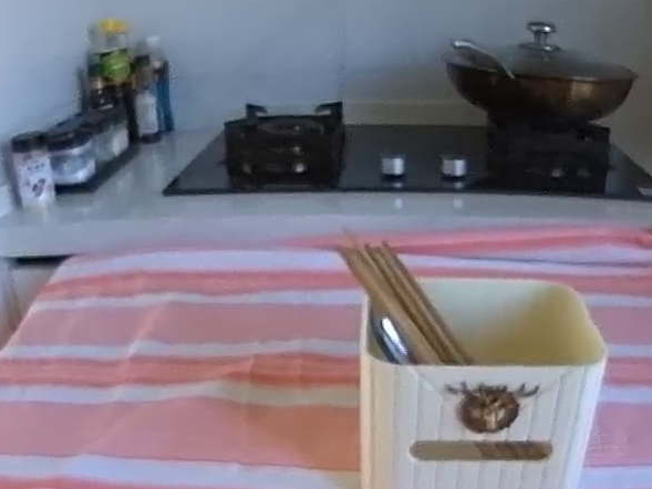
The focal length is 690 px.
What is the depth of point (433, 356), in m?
0.49
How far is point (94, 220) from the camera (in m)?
0.88
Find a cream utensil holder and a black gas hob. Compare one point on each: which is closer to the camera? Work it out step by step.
Cream utensil holder: at (528, 397), depth ≈ 41.5 cm
Black gas hob: at (264, 153), depth ≈ 105.1 cm
Compare the depths: 41.5 < 105.1
Closer: cream utensil holder
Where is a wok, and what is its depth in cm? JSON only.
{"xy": [547, 89], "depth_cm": 90.9}
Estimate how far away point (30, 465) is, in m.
0.52
